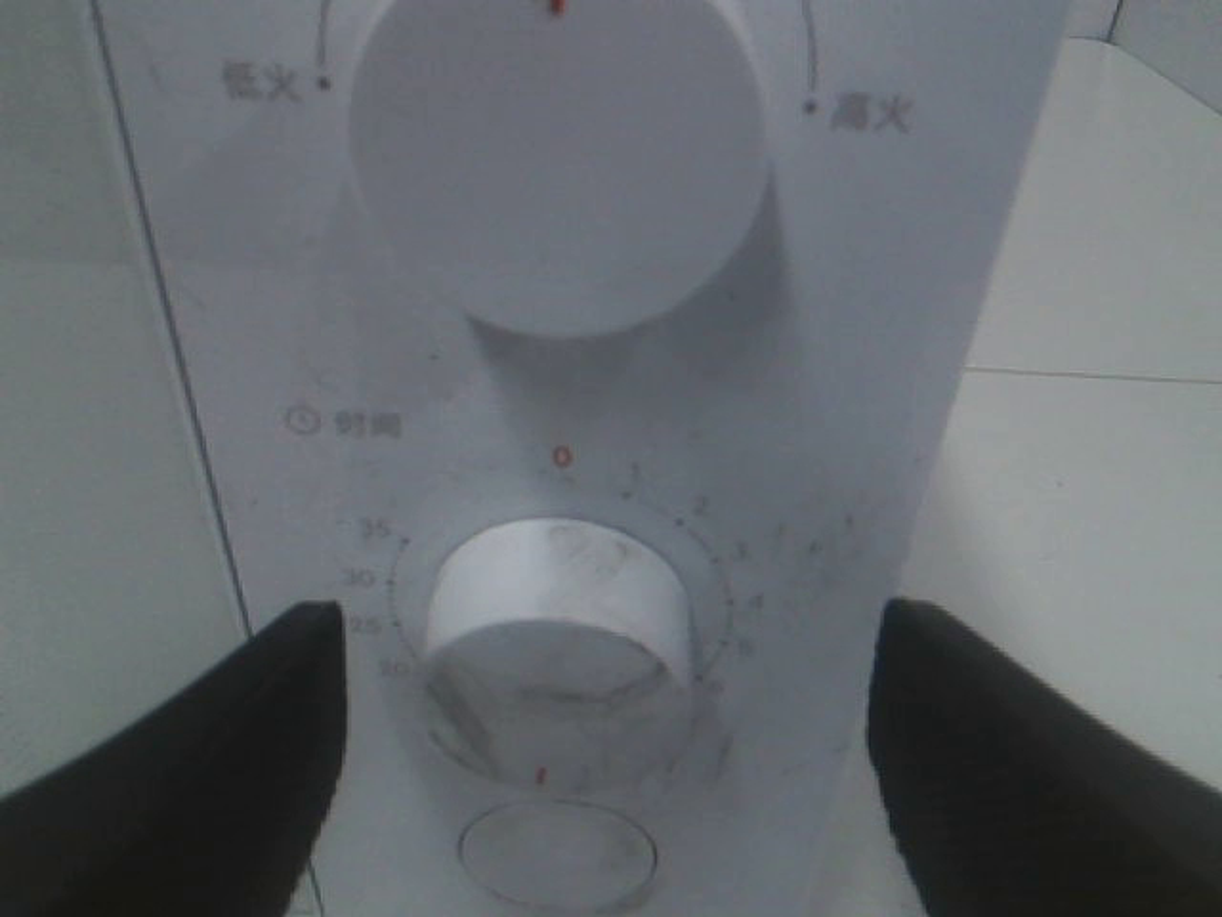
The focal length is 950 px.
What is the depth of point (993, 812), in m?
0.09
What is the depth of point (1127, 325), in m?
0.45
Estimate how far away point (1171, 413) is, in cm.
38.8
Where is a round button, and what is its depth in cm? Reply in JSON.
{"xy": [562, 170], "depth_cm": 8.3}
